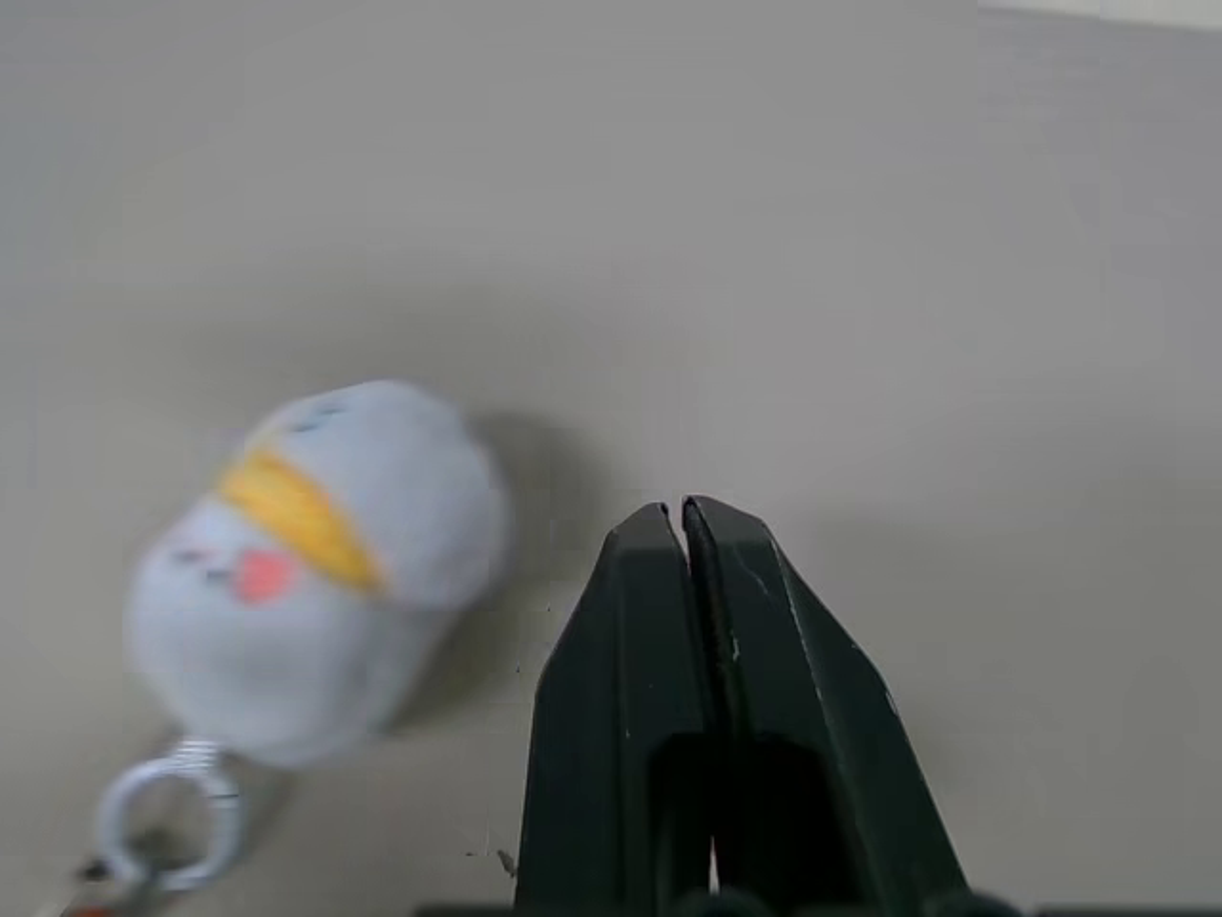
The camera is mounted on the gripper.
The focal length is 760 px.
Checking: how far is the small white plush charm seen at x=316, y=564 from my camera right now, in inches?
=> It's 4.9 inches away.
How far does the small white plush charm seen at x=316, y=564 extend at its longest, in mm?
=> 71 millimetres, roughly.
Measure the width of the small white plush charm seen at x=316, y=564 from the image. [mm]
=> Maybe 49 millimetres.
